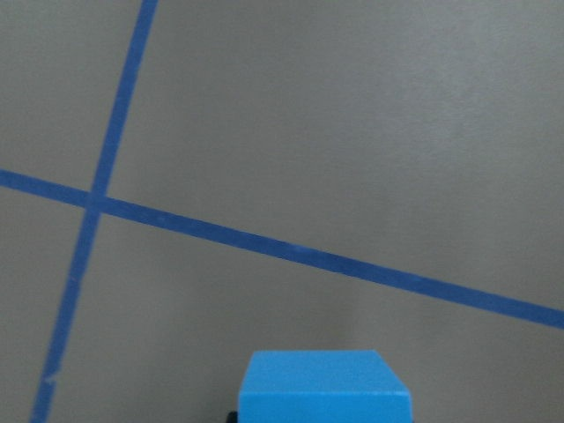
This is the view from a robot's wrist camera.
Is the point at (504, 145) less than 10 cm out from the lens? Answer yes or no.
no
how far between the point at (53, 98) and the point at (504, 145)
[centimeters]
27.5 cm
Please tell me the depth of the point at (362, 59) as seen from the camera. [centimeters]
24.6 cm
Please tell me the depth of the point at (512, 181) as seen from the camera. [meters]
0.234 m
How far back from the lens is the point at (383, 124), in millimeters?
241 mm
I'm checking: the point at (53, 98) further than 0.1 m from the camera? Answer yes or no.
yes
